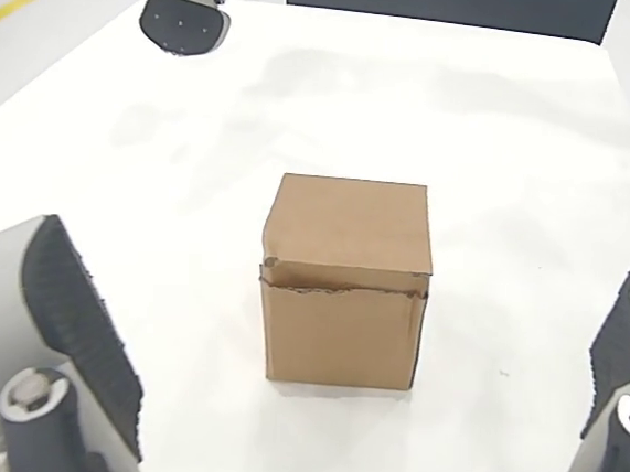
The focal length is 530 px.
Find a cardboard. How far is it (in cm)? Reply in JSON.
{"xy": [348, 266], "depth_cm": 22.5}
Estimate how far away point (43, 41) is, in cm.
207.3
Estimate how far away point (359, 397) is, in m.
0.282
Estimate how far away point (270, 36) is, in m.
0.616
